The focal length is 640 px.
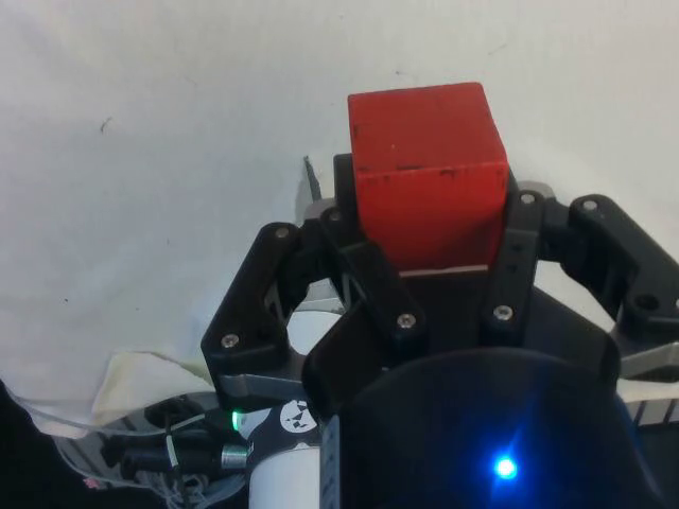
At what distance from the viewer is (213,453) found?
2.598 ft

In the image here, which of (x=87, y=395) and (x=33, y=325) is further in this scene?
(x=87, y=395)

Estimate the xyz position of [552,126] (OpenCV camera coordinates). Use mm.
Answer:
(170, -113, 524)

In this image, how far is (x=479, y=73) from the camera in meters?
0.487

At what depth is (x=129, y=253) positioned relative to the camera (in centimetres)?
59.5

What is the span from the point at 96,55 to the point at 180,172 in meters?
0.111

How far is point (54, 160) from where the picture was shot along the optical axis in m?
0.520

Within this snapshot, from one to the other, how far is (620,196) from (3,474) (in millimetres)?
880

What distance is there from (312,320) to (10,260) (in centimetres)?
28.4

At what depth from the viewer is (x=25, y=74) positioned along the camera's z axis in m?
0.467

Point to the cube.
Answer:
[428, 160]

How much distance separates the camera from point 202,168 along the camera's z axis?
1.745 feet

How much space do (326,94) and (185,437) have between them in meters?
0.481

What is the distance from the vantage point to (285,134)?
513 mm

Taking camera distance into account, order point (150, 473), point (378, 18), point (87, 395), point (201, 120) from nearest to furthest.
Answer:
point (378, 18), point (201, 120), point (87, 395), point (150, 473)

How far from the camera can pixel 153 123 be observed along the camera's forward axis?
50.1 cm

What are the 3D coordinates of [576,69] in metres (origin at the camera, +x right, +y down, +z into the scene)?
(0.177, -0.148, 0.489)

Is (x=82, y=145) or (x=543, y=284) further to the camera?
(x=543, y=284)
